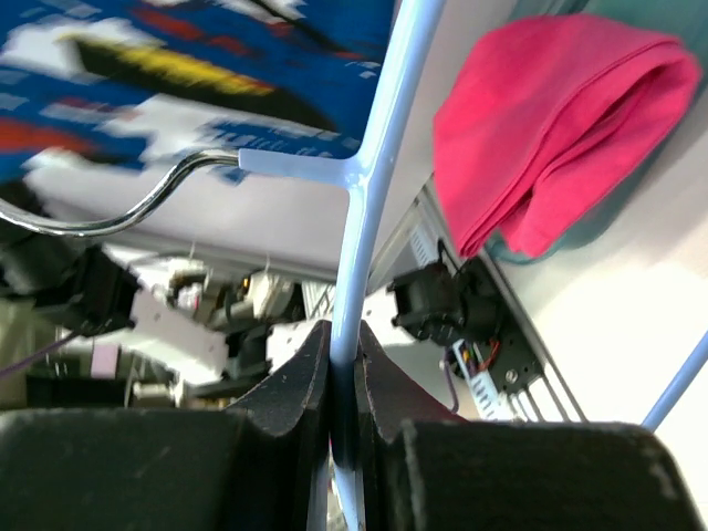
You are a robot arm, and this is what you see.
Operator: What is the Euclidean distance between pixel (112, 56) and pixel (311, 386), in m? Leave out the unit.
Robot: 0.231
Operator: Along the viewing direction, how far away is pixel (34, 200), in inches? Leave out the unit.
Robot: 13.4
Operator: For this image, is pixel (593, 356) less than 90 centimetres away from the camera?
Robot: Yes
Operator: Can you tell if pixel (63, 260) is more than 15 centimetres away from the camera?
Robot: Yes
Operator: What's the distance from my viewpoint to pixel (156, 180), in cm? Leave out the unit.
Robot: 68.1
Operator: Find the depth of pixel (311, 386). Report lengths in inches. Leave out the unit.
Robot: 3.5
